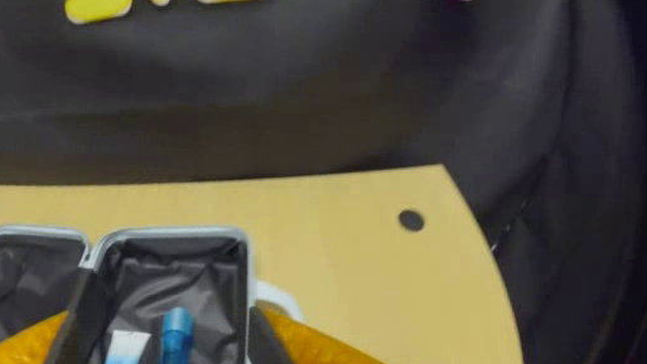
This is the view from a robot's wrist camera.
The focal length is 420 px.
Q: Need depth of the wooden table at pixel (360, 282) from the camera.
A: approx. 0.598 meters
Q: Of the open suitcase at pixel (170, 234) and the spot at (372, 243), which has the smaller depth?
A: the open suitcase at pixel (170, 234)
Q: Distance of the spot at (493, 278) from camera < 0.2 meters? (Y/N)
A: N
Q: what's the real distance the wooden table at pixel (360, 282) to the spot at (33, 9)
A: approx. 0.738 meters
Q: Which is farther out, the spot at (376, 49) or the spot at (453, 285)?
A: the spot at (376, 49)
